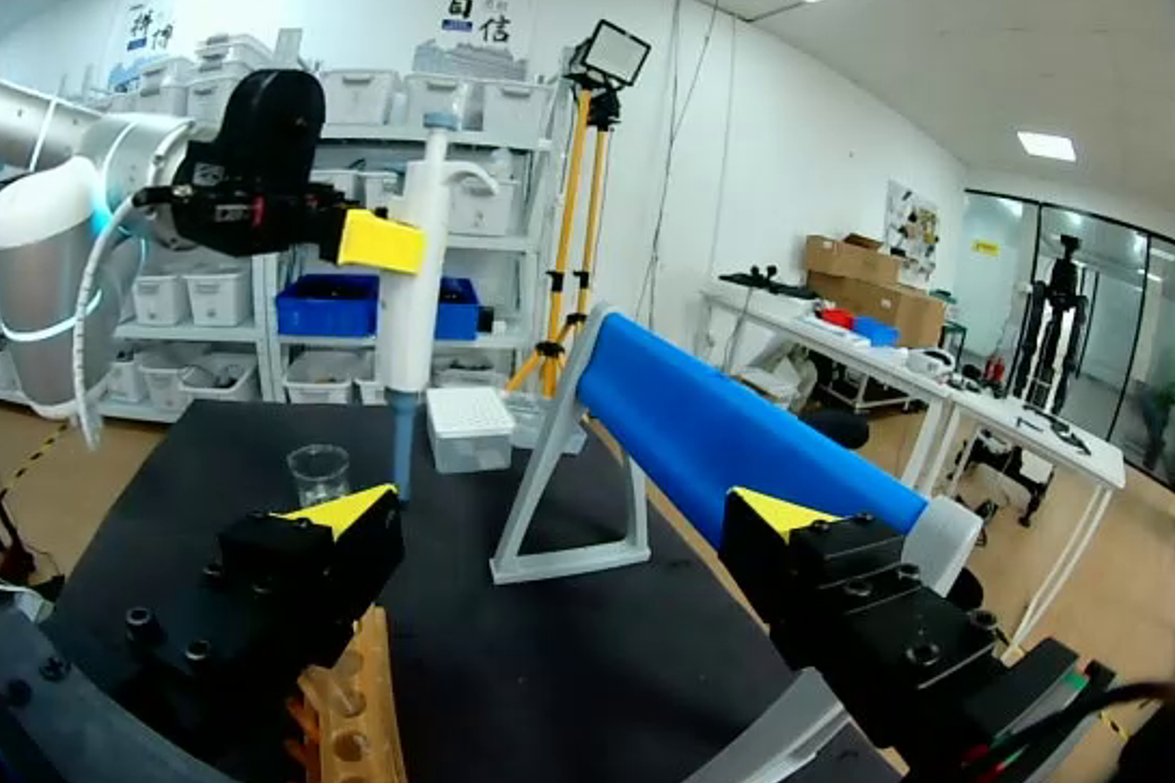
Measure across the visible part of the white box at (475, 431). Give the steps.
Actual size ≈ 10.5 cm
Edge pixels: (430, 431), (512, 431)
Size in the image = 512 − 430 = 82 px
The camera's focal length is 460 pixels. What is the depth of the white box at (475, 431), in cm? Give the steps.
Depth = focal length × actual size / size in the image = 460 × 10.5 / 82 = 58.9 cm
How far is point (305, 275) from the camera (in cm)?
201.2
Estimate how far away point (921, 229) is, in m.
3.44
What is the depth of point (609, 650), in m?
0.32
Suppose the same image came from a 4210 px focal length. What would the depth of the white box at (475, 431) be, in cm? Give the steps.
Depth = focal length × actual size / size in the image = 4210 × 10.5 / 82 = 539.1 cm
